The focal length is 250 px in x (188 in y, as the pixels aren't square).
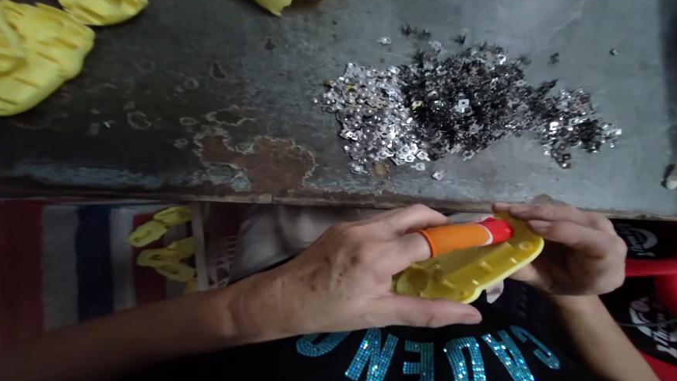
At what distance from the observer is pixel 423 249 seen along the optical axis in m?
0.123

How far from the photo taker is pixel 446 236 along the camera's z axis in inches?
4.96

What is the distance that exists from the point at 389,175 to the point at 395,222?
95mm

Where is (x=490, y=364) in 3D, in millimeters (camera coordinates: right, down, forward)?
(86, 136, 121)

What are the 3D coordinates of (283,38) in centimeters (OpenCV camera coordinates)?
(-4.6, -18.5, 27.2)

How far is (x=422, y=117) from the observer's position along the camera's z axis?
0.741 ft

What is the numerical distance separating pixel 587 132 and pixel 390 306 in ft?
0.968

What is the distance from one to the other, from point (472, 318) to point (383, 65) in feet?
0.959

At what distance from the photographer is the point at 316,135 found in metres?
0.250

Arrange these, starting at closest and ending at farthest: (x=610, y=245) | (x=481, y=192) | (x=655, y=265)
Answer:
(x=610, y=245) → (x=481, y=192) → (x=655, y=265)

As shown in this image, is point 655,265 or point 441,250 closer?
point 441,250

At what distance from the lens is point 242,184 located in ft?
0.813

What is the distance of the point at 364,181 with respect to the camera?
236 mm

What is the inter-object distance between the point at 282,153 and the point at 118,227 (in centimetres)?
99.8

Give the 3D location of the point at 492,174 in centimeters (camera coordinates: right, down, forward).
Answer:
(15.1, -2.2, 22.3)

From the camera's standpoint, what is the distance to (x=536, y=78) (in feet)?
0.778

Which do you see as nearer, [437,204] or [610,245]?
[610,245]

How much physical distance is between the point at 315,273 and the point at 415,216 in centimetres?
7.3

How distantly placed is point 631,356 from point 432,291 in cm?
22.4

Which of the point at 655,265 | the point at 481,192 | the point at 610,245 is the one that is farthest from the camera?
the point at 655,265

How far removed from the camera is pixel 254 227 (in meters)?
0.386

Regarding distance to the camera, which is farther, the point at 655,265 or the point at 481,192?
the point at 655,265

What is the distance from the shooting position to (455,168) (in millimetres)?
228
